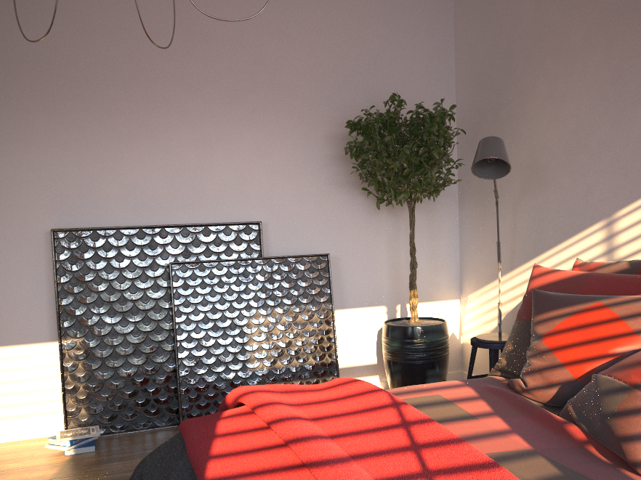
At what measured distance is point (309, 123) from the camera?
4.35m

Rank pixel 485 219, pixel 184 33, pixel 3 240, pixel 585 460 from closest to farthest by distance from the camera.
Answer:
pixel 585 460
pixel 3 240
pixel 184 33
pixel 485 219

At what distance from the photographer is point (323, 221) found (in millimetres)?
4385

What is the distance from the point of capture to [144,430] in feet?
12.7

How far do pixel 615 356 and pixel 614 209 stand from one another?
1231mm

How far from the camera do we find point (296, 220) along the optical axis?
4.32 m

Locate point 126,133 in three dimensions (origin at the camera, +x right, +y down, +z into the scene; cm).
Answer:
(-118, -65, 399)

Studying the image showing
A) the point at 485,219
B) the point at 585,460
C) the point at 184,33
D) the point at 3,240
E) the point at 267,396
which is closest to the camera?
the point at 585,460

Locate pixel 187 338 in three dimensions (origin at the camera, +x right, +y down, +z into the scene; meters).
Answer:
(-0.80, 0.60, 3.89)

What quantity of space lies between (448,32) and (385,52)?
521 millimetres

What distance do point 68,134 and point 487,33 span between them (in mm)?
2716

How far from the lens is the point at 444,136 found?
13.1 ft

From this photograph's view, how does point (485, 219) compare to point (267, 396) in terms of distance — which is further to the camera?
point (485, 219)

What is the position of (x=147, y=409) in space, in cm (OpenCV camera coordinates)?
(-105, 104, 389)

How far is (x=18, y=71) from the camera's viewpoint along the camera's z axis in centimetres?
380

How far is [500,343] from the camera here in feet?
11.9

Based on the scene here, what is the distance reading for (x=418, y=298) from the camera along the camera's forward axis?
13.8 ft

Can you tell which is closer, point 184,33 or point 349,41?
point 184,33

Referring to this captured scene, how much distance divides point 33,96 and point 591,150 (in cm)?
315

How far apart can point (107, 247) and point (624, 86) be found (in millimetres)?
2955

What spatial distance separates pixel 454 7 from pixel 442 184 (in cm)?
139

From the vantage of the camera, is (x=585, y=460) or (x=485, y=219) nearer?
(x=585, y=460)

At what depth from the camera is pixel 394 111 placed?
409 cm
